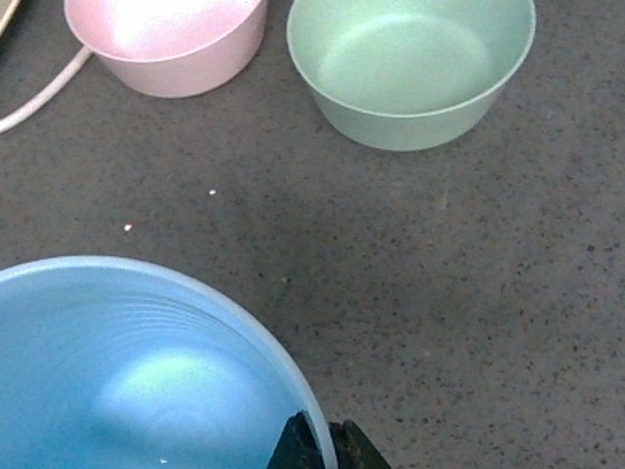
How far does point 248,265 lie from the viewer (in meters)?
0.327

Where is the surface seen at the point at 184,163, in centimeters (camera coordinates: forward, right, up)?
(35.9, -7.2, 3.9)

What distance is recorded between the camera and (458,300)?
310 millimetres

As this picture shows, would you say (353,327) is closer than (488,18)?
Yes

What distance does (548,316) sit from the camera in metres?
0.303

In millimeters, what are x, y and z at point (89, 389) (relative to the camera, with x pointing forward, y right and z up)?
(145, -53, -37)

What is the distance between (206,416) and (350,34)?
0.929 ft

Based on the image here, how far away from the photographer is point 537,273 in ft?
1.027

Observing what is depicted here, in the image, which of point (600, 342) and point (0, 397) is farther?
point (600, 342)

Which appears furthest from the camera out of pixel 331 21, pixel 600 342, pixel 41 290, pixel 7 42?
pixel 7 42

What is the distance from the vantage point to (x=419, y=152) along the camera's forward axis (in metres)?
0.349

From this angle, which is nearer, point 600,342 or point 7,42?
point 600,342

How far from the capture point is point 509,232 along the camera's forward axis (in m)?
0.324

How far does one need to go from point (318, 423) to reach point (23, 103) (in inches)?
14.48

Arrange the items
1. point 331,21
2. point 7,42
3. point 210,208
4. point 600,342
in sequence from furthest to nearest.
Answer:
point 7,42
point 331,21
point 210,208
point 600,342

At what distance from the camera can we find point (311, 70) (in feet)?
1.156

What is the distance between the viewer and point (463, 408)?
0.285 metres

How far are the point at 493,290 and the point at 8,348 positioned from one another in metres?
0.240

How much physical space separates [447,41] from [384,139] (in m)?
0.084

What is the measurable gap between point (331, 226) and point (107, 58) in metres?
0.150

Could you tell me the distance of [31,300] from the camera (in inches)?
4.21

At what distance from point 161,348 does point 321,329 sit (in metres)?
0.166

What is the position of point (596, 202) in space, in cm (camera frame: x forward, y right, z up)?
(32.9, 13.7, 1.5)
